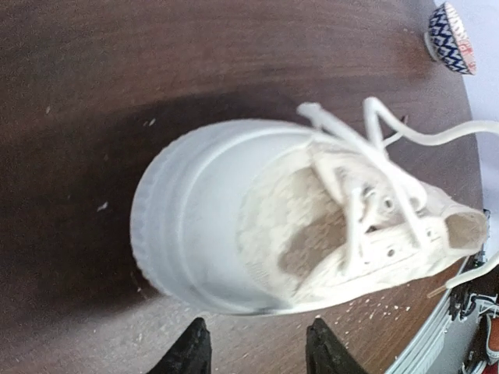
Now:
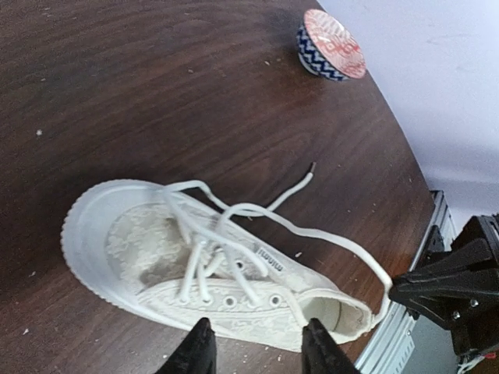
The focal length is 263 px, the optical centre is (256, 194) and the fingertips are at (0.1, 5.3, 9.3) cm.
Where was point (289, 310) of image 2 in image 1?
[440, 240]
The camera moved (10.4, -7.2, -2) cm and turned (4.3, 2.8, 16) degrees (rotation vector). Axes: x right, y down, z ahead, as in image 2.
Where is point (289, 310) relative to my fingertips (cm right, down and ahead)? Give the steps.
In image 1: (440, 240)
Lens distortion: too large to triangulate
Depth by eye ≈ 16.9 cm
Right of the camera ≈ 2.3 cm
Down from the camera ≈ 8.0 cm
Offset = (right, down, depth) - fingertips = (2.3, 8.0, 16.9) - (0.1, 5.3, 9.3) = (2.2, 2.7, 7.6) cm
Would closing now pinch that exact spot? no
